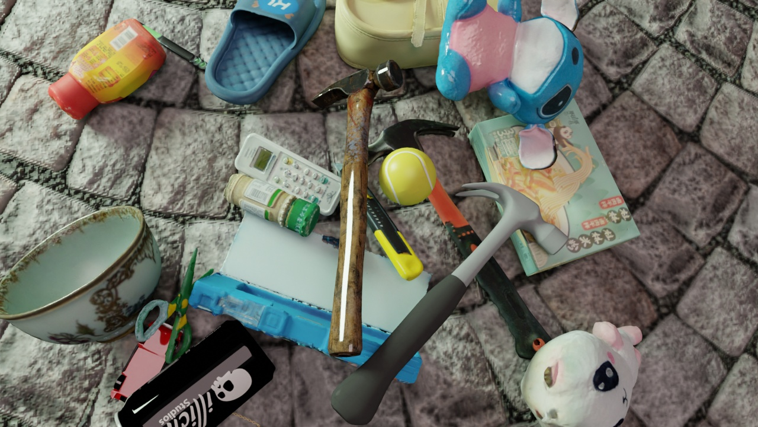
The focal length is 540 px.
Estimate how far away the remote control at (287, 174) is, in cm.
65.4
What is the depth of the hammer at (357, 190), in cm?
58.8
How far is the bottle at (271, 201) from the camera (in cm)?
63.2
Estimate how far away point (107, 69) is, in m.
0.621
